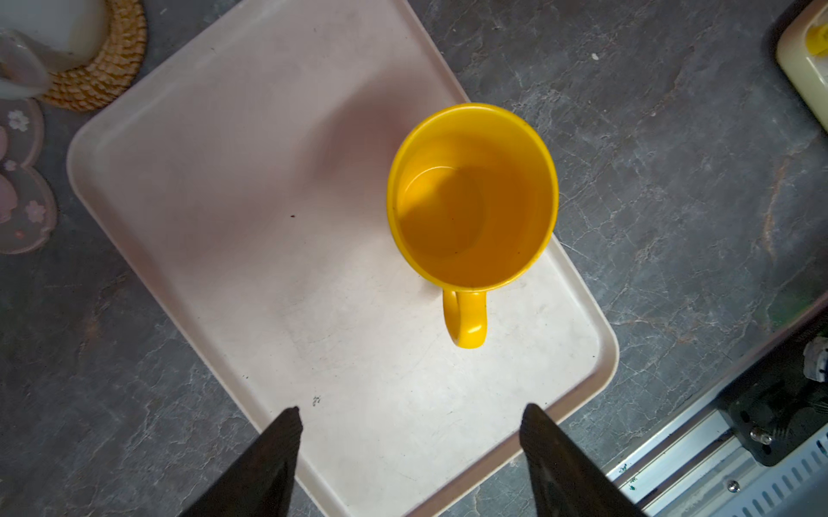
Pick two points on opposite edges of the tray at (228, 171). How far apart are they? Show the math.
Actual size ≈ 38.6 cm
Edge pixels: (195, 38), (513, 456)
Size in the image = √((513 − 195)² + (456 − 38)²) = 525 px
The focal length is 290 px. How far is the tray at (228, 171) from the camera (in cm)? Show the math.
Depth = focal length × actual size / size in the image = 290 × 38.6 / 525 = 21.3 cm
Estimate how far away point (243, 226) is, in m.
0.227
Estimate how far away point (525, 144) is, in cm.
13.9
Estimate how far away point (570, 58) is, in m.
0.231
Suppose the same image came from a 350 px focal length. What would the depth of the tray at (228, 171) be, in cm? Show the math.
Depth = focal length × actual size / size in the image = 350 × 38.6 / 525 = 25.7 cm
